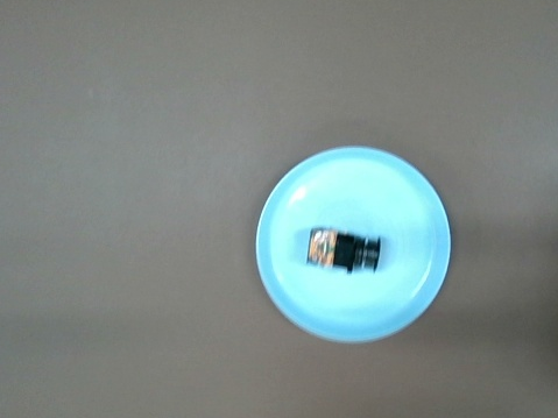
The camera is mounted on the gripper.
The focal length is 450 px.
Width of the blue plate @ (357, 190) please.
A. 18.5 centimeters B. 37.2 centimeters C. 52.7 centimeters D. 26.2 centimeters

A.

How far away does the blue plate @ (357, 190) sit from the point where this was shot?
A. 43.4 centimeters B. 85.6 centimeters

A.

